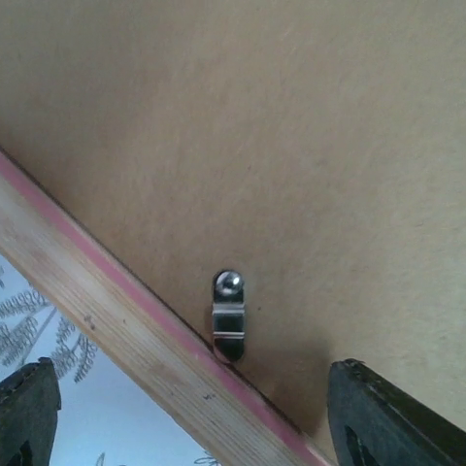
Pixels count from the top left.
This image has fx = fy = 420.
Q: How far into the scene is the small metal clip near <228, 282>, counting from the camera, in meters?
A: Somewhere near 0.102 meters.
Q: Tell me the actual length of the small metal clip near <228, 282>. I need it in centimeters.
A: About 2.3 centimeters.
